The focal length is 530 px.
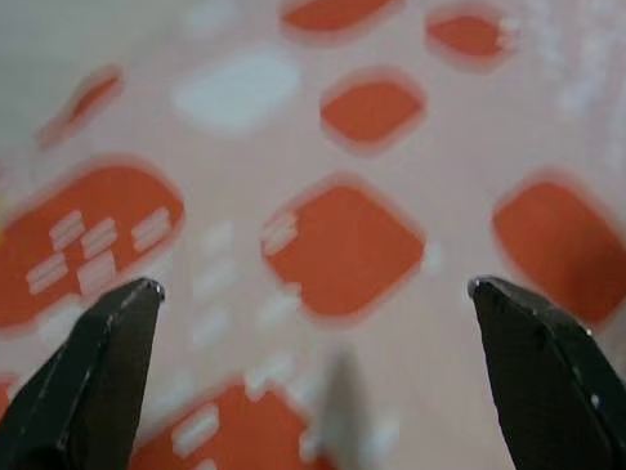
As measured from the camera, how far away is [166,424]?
6.39 inches

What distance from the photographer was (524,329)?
0.088m

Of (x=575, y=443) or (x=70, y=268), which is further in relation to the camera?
(x=70, y=268)

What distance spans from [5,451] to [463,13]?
0.276 meters

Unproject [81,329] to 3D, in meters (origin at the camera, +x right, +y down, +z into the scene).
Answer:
(-0.037, 0.015, 0.080)

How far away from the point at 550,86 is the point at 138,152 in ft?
0.624

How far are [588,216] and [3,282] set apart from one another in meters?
0.235

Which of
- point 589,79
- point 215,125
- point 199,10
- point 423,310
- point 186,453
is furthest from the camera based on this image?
point 199,10

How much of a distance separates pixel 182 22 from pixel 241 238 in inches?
6.13

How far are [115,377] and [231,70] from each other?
190 millimetres

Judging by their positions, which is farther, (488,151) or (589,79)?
(589,79)

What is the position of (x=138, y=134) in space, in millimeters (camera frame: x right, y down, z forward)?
(-77, -44, 224)

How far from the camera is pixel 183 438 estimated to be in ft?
0.526

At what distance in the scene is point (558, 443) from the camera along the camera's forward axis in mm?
76

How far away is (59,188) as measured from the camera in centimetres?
21.3

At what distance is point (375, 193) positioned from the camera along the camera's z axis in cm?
20.5

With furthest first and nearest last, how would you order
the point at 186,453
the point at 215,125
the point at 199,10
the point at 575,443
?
the point at 199,10
the point at 215,125
the point at 186,453
the point at 575,443

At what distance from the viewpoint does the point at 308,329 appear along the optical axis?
17.7cm

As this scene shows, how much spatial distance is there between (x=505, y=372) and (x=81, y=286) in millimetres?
152

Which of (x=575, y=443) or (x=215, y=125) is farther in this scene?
(x=215, y=125)

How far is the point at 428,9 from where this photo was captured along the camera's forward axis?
0.269 metres

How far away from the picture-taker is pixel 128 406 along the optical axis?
8.7 centimetres

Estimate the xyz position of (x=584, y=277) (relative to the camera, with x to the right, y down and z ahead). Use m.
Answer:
(0.106, 0.017, 0.207)
